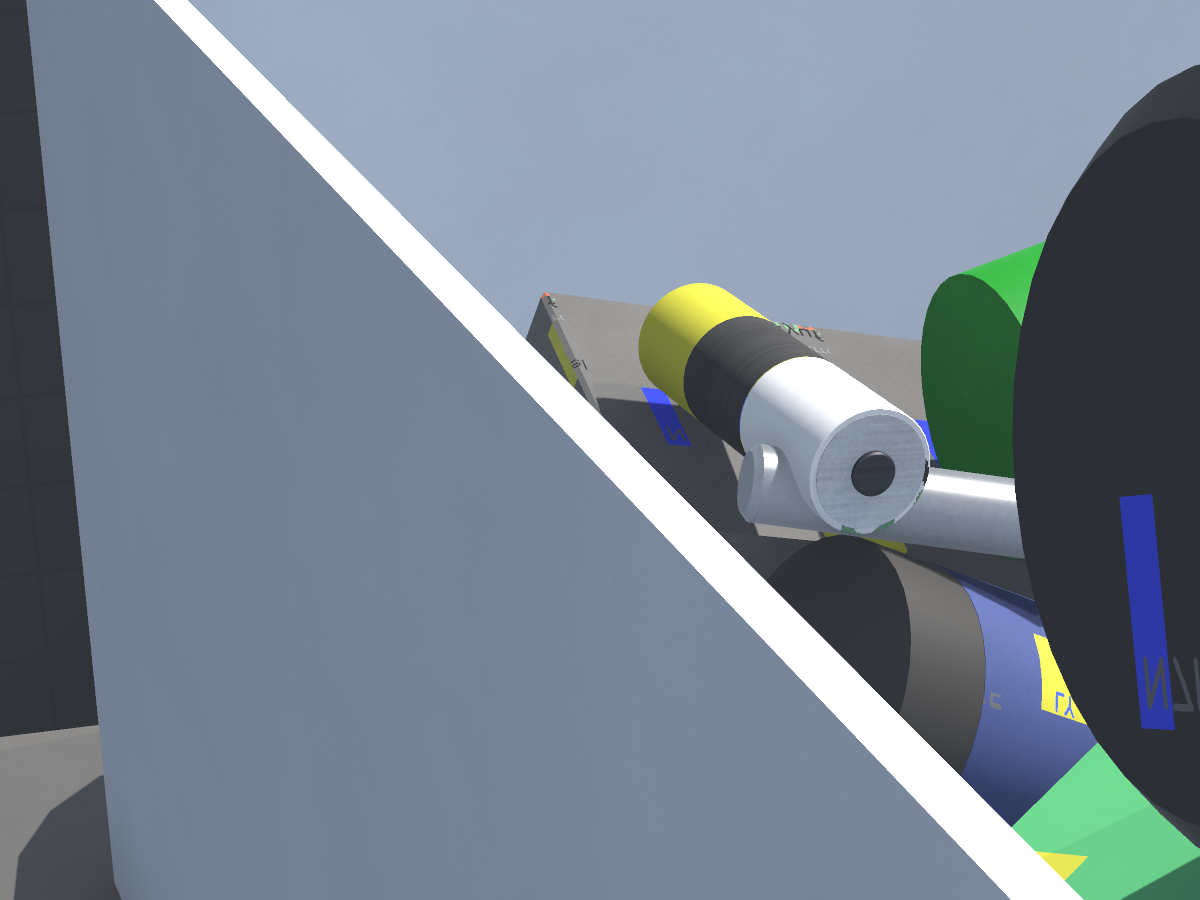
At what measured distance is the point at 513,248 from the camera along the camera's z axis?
58.9cm

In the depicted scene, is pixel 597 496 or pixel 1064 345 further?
pixel 1064 345

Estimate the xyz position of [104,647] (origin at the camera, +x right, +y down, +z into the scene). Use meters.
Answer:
(-0.099, 0.039, 0.575)

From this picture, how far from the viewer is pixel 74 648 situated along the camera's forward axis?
3.418ft

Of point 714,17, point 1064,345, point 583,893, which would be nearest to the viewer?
point 583,893

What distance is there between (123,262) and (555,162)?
0.125 meters

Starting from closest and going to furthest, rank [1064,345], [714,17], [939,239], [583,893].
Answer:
[583,893] → [1064,345] → [714,17] → [939,239]

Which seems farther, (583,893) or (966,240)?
(966,240)

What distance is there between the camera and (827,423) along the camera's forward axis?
0.446m

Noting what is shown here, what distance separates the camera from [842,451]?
1.464 feet

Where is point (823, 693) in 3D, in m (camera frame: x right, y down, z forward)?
(0.017, 0.019, 0.226)

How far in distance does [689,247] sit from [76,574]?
482mm

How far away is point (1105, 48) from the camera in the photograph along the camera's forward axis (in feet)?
2.039

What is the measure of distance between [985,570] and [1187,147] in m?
0.207

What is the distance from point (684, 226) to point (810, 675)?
0.378 meters

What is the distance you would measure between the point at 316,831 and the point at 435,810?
2.78 inches

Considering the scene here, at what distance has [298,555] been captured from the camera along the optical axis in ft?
1.291

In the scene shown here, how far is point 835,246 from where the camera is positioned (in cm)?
61.6

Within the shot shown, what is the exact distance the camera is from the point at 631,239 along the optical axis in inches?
23.53

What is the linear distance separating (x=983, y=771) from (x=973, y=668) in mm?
16

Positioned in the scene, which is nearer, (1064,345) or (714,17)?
(1064,345)

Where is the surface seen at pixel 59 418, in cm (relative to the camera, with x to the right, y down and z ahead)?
(-18.8, -1.1, 100.7)

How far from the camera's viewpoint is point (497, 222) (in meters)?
0.585
